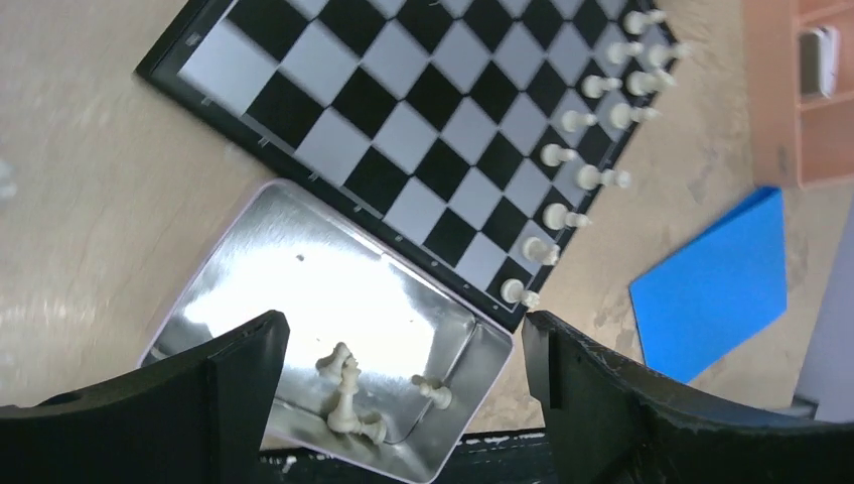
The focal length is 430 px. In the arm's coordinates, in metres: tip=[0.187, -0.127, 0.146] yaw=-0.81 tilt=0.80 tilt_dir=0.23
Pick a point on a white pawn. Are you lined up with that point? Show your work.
White pawn: at (556, 155)
Going straight down, the gripper lands at: (318, 256)
Offset right in the picture ≈ 0.165 m
Offset up in the picture ≈ 0.063 m
Picture right, in the arm's axes = (cos(yaw), sin(yaw)) = (cos(-0.81), sin(-0.81)) = (0.689, -0.724)
Picture up, in the arm's axes = (-sin(yaw), cos(yaw)) = (0.724, 0.689)
Move = offset right · picture right + offset up · picture up = 0.165 · (0.689, -0.724) + 0.063 · (0.724, 0.689) = (0.159, -0.076) m
Target = tip + move = (0.187, -0.127) + (0.159, -0.076) = (0.346, -0.203) m
Distance to move = √(0.159² + (-0.076)²) = 0.176 m
Lined up (within 0.02 m)? 0.176 ≥ 0.02, so no
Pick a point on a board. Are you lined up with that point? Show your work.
Board: at (396, 100)
Going straight down, the gripper lands at: (318, 256)
Offset right in the picture ≈ 0.045 m
Offset up in the picture ≈ 0.092 m
Picture right, in the arm's axes = (cos(yaw), sin(yaw)) = (cos(-0.81), sin(-0.81)) = (0.689, -0.724)
Picture up, in the arm's axes = (-sin(yaw), cos(yaw)) = (0.724, 0.689)
Move = offset right · picture right + offset up · picture up = 0.045 · (0.689, -0.724) + 0.092 · (0.724, 0.689) = (0.098, 0.031) m
Target = tip + move = (0.187, -0.127) + (0.098, 0.031) = (0.285, -0.096) m
Distance to move = √(0.098² + 0.031²) = 0.103 m
Lined up (within 0.02 m)? 0.103 ≥ 0.02, so no
